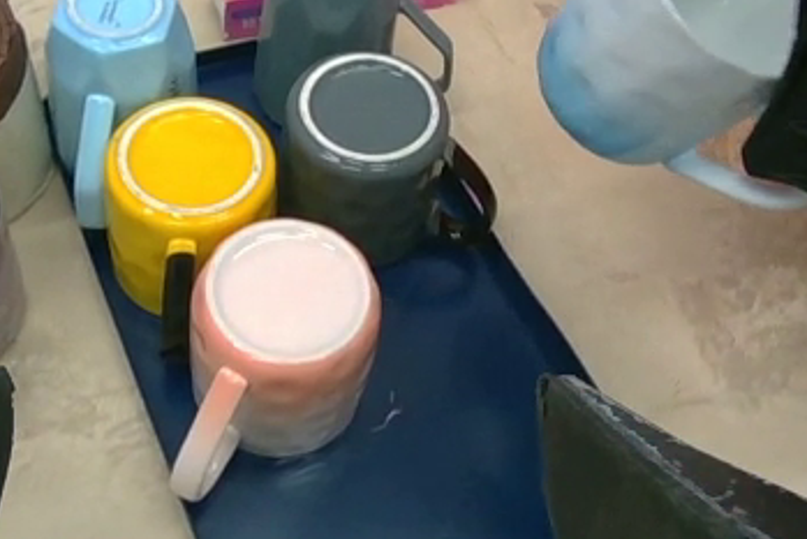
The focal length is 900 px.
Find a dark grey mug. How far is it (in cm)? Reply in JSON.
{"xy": [371, 158], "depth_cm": 43.5}
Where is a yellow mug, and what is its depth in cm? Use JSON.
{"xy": [193, 165], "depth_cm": 42.8}
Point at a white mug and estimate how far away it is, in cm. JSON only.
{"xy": [669, 42], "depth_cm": 31.8}
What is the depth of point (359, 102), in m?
0.455
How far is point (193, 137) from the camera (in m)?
0.437
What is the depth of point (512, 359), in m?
0.481
